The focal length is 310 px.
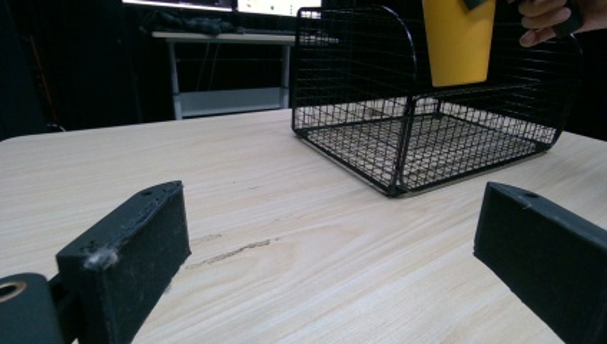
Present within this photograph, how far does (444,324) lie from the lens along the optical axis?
176 millimetres

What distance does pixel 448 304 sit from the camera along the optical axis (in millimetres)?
189

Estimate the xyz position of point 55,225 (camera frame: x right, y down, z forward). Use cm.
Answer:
(-19.2, 4.1, 23.8)

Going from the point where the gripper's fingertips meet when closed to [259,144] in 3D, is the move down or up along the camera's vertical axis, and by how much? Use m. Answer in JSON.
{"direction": "up", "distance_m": 0.045}

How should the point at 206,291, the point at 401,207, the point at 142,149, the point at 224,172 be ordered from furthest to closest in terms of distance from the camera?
the point at 142,149 → the point at 224,172 → the point at 401,207 → the point at 206,291

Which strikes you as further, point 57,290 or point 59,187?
point 59,187

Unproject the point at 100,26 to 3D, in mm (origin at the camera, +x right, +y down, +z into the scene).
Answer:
(-918, -659, 1394)

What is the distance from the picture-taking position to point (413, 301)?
0.190 m

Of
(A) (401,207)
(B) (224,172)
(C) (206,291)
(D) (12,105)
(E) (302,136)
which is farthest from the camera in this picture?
(D) (12,105)

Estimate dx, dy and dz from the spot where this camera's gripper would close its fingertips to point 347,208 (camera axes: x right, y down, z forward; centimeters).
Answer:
(3.0, 2.6, 17.1)

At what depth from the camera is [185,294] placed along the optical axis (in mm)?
188

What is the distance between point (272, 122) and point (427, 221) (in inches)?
12.15

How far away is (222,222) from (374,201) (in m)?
0.142

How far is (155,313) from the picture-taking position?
0.573 ft

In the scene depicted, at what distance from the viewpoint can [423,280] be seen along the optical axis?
20.7cm

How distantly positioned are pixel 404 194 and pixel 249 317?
20.0 centimetres

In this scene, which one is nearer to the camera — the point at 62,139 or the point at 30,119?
the point at 62,139

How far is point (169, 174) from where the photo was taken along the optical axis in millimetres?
326

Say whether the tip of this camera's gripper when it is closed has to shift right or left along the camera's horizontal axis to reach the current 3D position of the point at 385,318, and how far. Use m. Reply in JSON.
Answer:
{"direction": "right", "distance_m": 0.038}

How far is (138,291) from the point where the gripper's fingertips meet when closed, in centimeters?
6.8

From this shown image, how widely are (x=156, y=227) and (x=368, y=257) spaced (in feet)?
0.587

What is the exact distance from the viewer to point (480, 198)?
1.026 ft

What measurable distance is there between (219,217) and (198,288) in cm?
7.8

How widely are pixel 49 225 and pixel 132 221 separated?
0.770ft

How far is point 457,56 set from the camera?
34.2 cm

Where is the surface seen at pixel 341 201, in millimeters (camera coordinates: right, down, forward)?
(36, 28, 296)

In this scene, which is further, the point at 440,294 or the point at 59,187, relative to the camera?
the point at 59,187
